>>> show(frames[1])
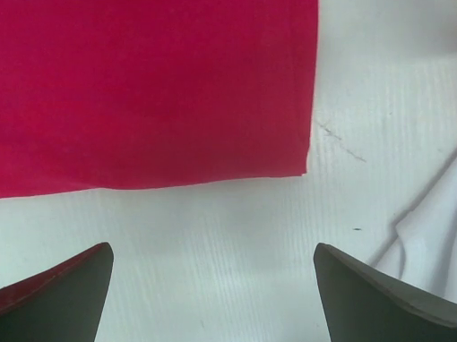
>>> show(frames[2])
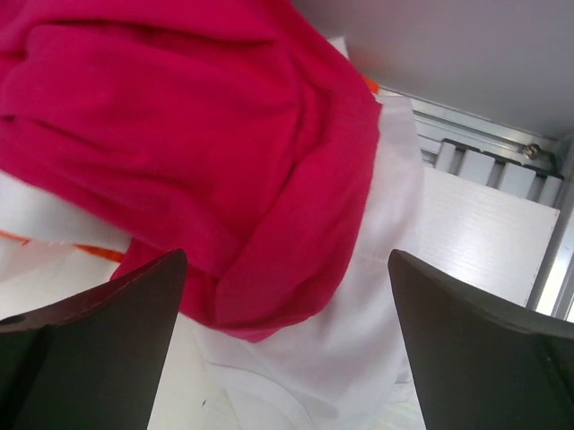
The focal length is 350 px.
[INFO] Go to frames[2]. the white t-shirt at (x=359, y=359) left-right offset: 1.8 in right
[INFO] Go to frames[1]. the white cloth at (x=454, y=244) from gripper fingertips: 7.4 in
